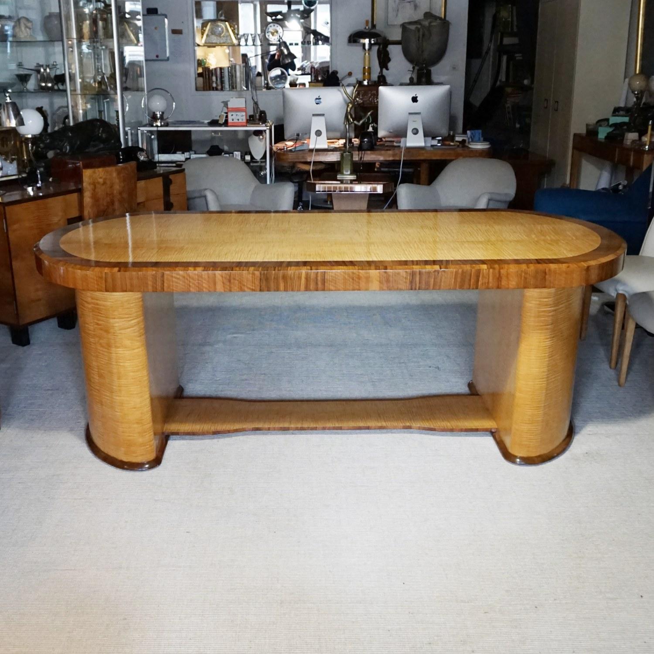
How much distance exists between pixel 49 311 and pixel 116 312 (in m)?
1.69

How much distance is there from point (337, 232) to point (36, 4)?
390cm

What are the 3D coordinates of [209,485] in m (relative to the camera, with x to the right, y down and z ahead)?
(-0.39, 0.52, 2.52)

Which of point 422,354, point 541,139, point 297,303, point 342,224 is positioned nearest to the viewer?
point 342,224

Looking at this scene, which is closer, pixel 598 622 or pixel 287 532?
pixel 598 622

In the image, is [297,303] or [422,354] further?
[297,303]

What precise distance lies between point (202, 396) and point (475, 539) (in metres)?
1.38

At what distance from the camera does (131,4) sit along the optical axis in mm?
6707

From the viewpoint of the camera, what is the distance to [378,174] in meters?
5.64

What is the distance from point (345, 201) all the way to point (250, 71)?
4.30 metres

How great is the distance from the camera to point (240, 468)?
2.62 m

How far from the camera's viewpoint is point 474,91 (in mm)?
10906

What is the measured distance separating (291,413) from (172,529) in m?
0.74

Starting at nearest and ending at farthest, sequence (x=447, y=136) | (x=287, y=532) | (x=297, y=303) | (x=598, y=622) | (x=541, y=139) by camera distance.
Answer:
(x=598, y=622), (x=287, y=532), (x=297, y=303), (x=447, y=136), (x=541, y=139)

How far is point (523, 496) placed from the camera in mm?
2438

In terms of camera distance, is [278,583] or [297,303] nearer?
[278,583]

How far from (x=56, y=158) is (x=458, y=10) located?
601 cm

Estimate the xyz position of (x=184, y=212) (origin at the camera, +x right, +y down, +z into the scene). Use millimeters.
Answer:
(-593, -475, 3191)

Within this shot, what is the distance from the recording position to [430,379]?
3326 millimetres

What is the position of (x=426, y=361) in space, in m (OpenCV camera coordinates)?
(0.46, 0.16, 3.54)

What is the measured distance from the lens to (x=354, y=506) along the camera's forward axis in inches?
94.2

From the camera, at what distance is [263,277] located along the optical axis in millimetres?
2230

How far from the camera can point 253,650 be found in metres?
1.79
